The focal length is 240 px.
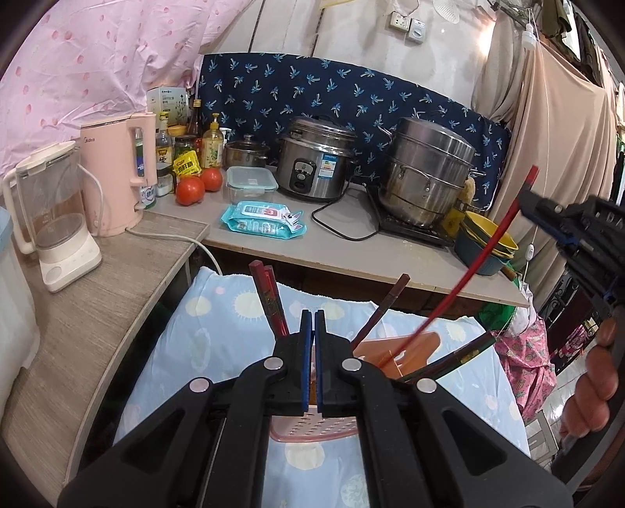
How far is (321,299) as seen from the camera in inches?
17.95

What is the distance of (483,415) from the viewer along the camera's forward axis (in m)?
0.278

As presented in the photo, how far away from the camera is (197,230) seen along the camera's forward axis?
464 mm

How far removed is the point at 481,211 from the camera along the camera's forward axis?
2.612 feet

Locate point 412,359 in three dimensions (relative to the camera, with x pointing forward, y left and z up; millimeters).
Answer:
(265, -126, -135)

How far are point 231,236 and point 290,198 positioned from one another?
11.74 inches

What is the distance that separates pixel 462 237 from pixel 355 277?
1.432 feet

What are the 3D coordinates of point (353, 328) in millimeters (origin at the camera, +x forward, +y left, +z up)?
(409, -71, -133)

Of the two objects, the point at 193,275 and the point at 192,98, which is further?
the point at 192,98

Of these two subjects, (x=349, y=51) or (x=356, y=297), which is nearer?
(x=356, y=297)

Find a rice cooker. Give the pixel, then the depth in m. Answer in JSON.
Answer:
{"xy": [316, 160], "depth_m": 0.680}

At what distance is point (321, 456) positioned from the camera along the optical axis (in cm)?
21.6

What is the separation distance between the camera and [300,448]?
0.722 feet

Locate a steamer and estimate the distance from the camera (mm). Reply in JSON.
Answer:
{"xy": [428, 172], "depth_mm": 600}

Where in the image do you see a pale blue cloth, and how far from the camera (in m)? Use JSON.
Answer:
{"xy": [234, 344], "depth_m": 0.322}

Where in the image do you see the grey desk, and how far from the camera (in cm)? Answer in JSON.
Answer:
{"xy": [391, 266], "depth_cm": 57.1}

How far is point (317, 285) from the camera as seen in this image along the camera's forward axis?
1.849 feet

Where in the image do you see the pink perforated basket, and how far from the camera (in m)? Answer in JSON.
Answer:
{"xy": [313, 430], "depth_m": 0.204}

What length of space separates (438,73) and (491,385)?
1.210 m

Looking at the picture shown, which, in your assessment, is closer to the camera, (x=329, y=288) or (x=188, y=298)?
(x=188, y=298)

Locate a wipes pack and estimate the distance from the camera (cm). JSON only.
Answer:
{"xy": [262, 217], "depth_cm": 53.6}

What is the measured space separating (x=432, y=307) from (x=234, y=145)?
0.941 meters

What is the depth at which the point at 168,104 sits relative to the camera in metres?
0.657
